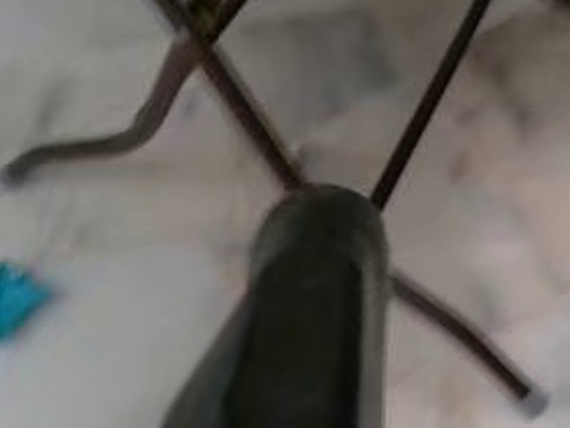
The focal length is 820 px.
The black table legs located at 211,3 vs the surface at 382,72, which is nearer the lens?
The black table legs located at 211,3.
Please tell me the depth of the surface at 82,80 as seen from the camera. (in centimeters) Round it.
100 cm.
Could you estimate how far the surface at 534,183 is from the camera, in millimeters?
839 mm.
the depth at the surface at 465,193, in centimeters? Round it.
84 cm.
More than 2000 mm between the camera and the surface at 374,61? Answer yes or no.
No.
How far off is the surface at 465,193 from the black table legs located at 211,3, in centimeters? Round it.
34 cm.
